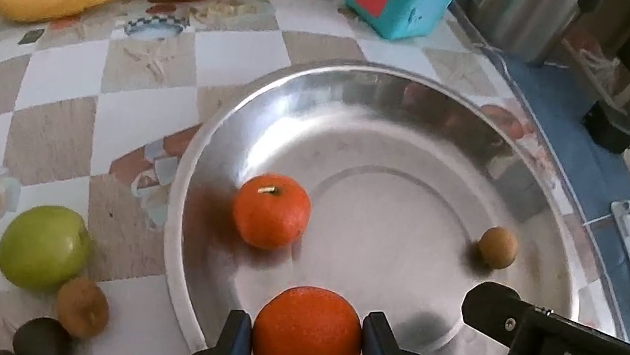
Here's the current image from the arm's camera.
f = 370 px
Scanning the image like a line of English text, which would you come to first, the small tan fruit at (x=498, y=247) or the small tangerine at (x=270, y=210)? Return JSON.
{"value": "the small tangerine"}
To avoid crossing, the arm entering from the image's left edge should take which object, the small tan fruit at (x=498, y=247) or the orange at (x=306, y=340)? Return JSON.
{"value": "the orange"}
